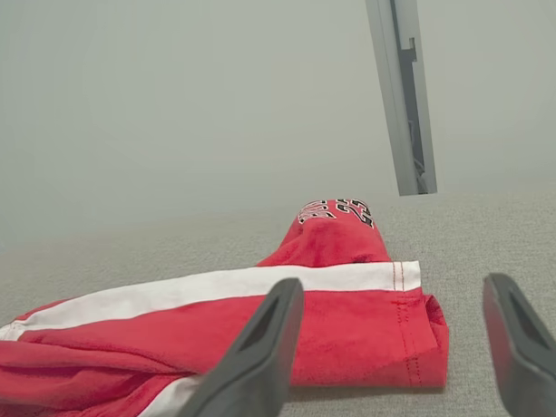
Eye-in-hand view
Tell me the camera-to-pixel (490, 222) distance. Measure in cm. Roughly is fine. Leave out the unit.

36

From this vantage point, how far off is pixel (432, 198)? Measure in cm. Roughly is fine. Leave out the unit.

45

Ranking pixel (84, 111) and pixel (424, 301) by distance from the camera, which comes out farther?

pixel (84, 111)

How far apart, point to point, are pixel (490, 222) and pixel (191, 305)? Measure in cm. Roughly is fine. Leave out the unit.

25

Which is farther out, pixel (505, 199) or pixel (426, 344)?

pixel (505, 199)

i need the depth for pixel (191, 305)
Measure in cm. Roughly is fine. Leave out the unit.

28

